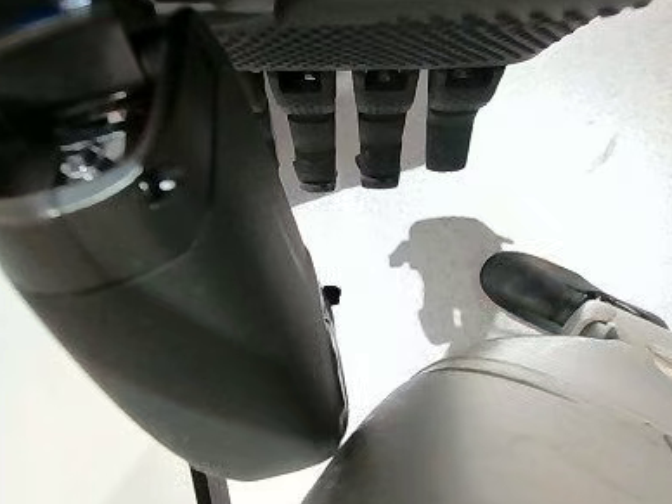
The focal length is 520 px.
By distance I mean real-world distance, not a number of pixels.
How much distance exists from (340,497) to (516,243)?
1.929ft

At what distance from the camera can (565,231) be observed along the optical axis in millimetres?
603

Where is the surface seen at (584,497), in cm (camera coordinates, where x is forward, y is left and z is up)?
(6.1, -3.0, -3.0)

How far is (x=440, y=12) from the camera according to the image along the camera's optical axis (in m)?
0.063

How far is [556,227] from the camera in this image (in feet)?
1.987

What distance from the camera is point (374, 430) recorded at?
0.082 m

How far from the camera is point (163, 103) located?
48mm

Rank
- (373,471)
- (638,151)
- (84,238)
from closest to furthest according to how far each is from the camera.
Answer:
1. (84,238)
2. (373,471)
3. (638,151)

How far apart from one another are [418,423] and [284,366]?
2.2 centimetres

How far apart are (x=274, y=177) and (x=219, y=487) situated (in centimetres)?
68.6

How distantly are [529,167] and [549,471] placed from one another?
1.988 feet

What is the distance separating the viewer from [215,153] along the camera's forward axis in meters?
0.052

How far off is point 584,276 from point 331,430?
0.583m

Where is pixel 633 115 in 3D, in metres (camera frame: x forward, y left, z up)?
(0.595, -0.334, 0.154)

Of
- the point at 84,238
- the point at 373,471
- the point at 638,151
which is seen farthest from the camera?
the point at 638,151

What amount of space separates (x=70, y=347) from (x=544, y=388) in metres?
0.072

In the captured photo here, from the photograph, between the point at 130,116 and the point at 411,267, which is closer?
the point at 130,116

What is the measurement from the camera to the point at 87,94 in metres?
0.049

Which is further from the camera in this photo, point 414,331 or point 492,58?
point 414,331

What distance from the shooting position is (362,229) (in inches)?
26.51

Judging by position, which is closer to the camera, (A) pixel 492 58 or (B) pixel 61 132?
(B) pixel 61 132

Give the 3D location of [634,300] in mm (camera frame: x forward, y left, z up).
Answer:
(580, -335, -55)

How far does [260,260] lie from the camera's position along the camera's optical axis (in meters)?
0.060
